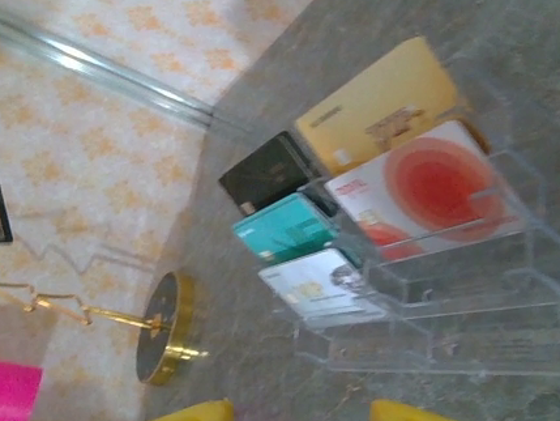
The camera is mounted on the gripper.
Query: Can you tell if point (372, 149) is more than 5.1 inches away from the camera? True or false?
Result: True.
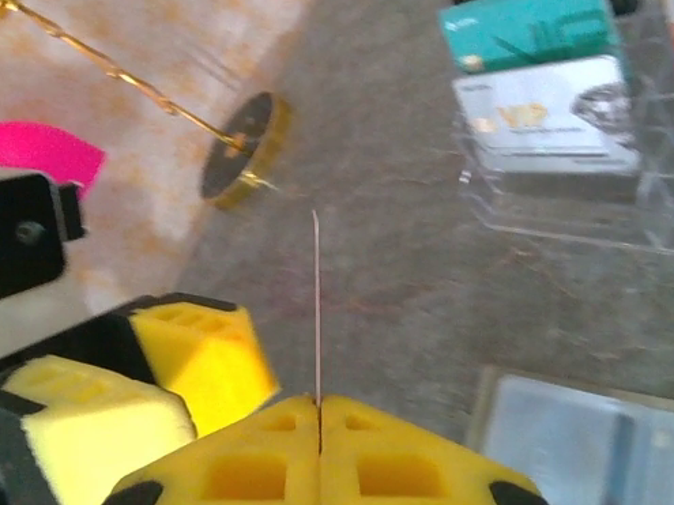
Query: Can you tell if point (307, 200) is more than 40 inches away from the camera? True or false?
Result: False.
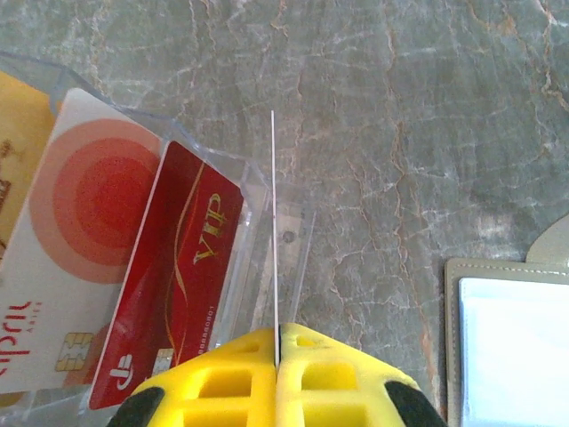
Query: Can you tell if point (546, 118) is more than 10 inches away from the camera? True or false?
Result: False.
